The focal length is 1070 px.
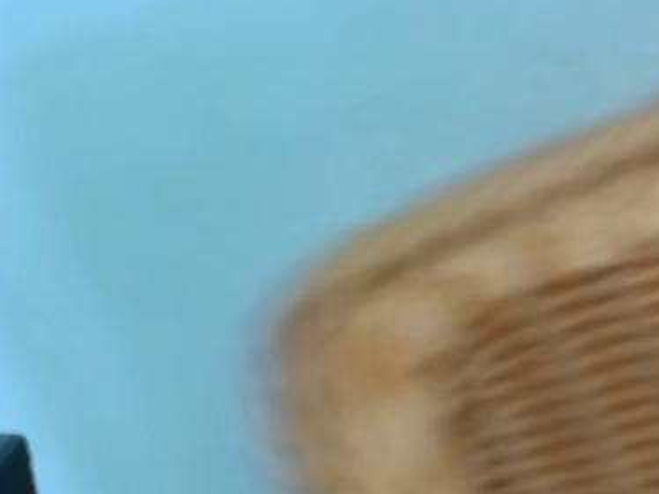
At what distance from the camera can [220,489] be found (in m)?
0.282

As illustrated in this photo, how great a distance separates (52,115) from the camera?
0.882ft

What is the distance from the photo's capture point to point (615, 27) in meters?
0.282

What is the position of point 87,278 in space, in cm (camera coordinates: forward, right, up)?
(27.4, -6.1, -0.8)

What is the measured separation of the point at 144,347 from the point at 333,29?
95 mm

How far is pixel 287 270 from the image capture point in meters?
0.278

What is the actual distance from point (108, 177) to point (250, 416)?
7.2 centimetres

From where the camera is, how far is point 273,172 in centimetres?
27.6

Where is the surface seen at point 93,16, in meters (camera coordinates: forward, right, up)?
(0.268, -0.058, 0.057)

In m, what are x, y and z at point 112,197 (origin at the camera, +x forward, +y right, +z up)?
(0.272, -0.055, 0.013)

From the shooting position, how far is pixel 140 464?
0.280 metres

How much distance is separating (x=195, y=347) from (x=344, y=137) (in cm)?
6.7

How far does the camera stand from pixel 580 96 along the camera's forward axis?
28.3 centimetres

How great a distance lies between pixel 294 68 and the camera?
27.4 cm

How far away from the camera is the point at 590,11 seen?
0.281m

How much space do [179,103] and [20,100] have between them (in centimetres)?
3.9

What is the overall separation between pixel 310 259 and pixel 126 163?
0.053 metres

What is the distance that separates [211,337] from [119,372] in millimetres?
25
